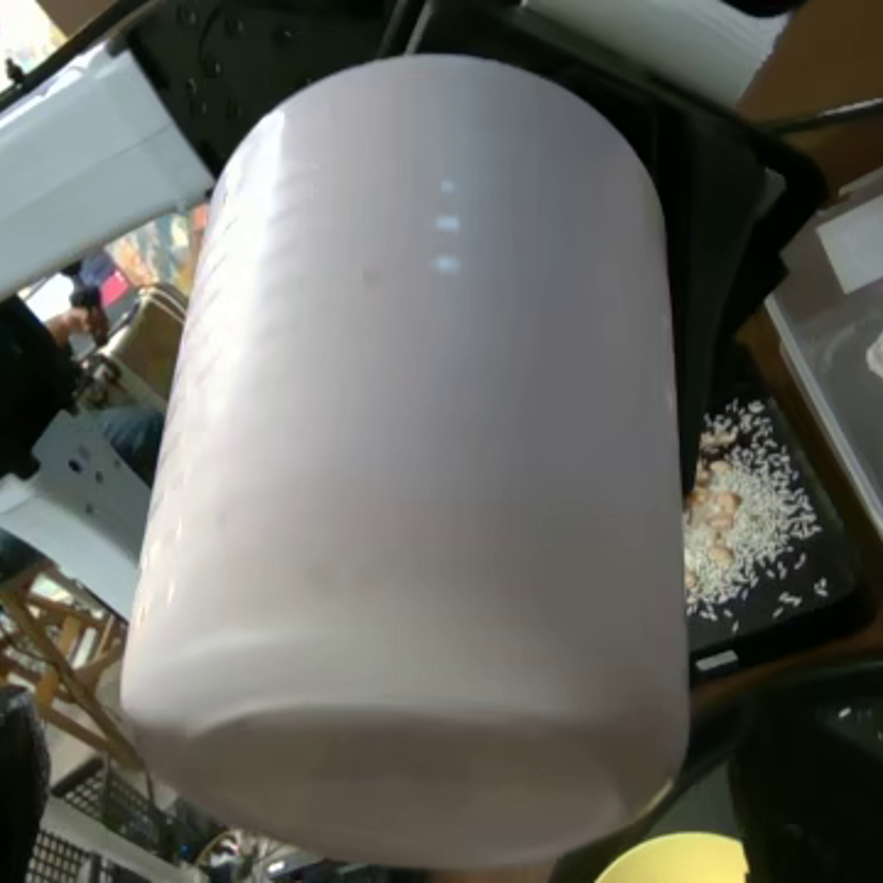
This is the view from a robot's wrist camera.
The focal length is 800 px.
Work out how far the yellow bowl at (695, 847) is from the camera's viewpoint. (in inches) Digits only.
14.8
The yellow bowl is on the left or the right of the end effector?
right
